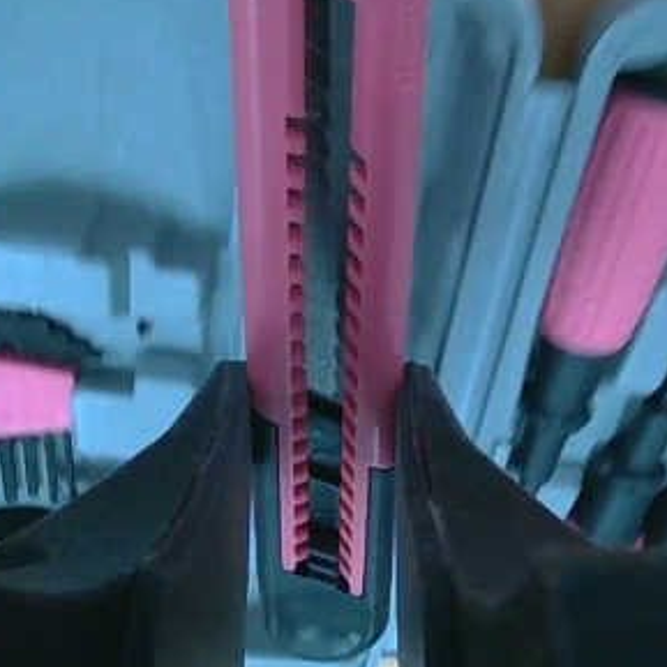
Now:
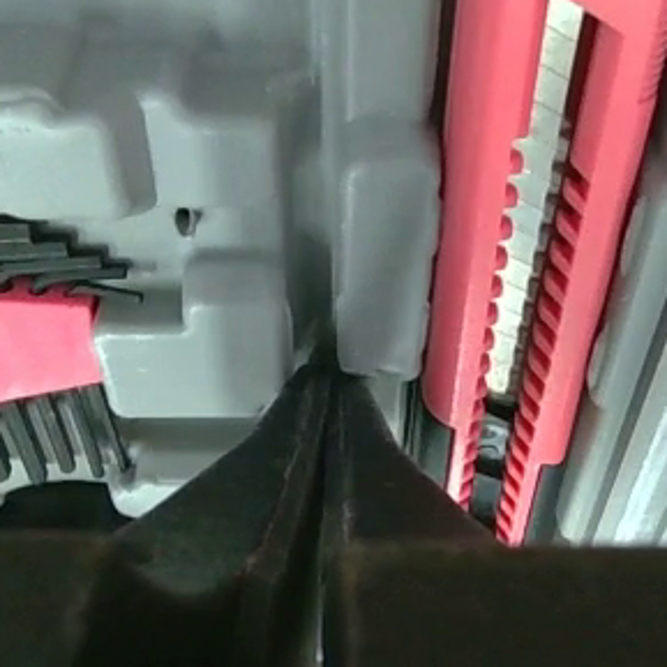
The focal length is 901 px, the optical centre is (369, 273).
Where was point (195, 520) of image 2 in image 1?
on the gripper
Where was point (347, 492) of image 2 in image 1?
on the gripper
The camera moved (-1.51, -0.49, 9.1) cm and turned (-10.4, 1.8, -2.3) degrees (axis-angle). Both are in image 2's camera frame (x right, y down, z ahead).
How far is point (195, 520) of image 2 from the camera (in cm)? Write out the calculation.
Same point in image 1: it moves with the camera, so can't triangulate
Depth by eye ≈ 8.5 cm
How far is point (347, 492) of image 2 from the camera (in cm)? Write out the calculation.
Same point in image 1: it moves with the camera, so can't triangulate
Depth by eye ≈ 9.2 cm
